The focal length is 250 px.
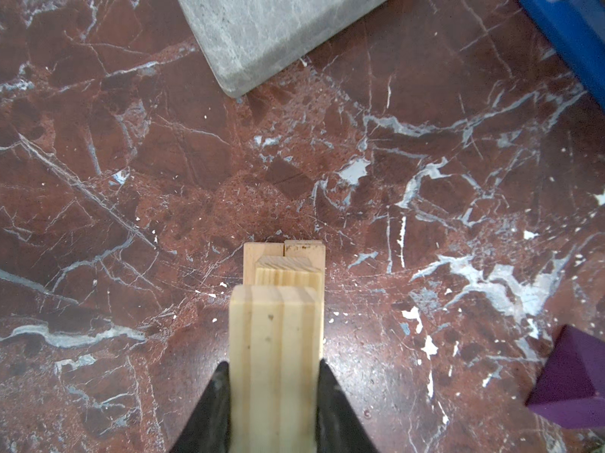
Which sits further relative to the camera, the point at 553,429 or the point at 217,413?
the point at 553,429

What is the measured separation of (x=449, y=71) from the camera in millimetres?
187

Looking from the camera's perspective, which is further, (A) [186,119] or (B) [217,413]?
(A) [186,119]

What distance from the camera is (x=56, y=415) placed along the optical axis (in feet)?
0.587

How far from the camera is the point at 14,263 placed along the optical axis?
0.177m

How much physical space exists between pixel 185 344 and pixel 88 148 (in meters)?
0.160

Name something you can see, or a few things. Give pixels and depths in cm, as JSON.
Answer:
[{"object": "stacked pale tower", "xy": [285, 251], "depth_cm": 15.4}, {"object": "pale rectangular wood block", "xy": [275, 333], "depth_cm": 8.1}]

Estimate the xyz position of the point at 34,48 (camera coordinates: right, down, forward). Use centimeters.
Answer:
(-21.1, -13.2, 17.6)

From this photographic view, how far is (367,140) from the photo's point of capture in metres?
0.185

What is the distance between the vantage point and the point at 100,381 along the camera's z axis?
0.590 ft

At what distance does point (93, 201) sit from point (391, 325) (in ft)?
0.777

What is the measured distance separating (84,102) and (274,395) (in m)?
0.233

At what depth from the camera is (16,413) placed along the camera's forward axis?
0.583 ft

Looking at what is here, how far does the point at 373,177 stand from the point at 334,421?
0.482ft

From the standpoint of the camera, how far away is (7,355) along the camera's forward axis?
17.7cm

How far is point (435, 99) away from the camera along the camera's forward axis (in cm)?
18.6

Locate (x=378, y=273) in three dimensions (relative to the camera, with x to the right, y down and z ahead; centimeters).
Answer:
(5.1, 3.1, 18.6)
